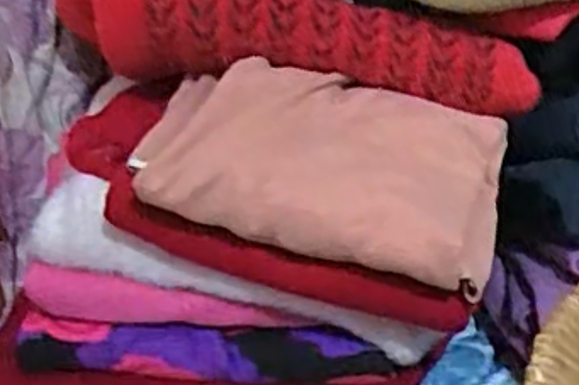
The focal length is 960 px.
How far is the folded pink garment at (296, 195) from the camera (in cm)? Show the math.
Opposite edges: (130, 153), (493, 257)
Physical size ≈ 25.2 cm
Size in pixels = √((493 − 130)² + (257 − 153)²) = 378 px
Depth = focal length × physical size ÷ size in pixels = 960 × 25.2 ÷ 378 = 64.0 cm
